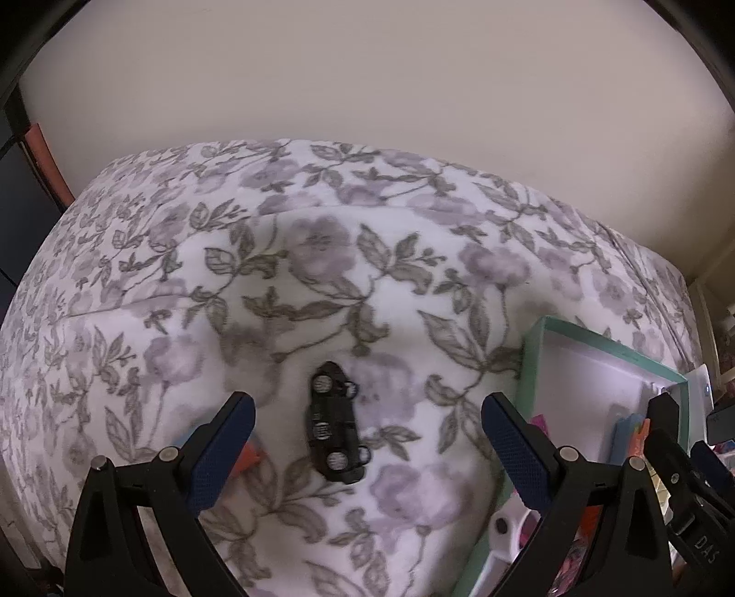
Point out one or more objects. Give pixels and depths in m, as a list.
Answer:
- black toy car (334,435): 0.145 m
- floral blanket (322,257): 0.229 m

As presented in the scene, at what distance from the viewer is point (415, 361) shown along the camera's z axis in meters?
0.19

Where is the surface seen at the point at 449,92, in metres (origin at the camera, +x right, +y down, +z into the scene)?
(0.098, -0.260, 0.243)

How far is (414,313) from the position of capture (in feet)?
0.68

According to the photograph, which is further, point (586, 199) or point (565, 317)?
point (586, 199)

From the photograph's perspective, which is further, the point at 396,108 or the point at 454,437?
the point at 396,108

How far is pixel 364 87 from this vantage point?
0.26 m

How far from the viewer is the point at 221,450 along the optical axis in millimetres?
77

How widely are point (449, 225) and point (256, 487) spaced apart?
10.49 inches

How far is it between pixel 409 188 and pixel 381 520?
29.6cm

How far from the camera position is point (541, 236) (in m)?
0.25

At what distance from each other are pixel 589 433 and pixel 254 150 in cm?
49.9

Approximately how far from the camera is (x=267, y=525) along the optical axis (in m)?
0.14

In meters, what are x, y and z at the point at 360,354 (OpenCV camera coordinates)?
(-0.004, 0.027, 0.193)

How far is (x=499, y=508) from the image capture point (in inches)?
4.89

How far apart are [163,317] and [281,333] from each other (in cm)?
11.4

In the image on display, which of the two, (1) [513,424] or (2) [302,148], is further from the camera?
(2) [302,148]

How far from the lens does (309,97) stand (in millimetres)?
290
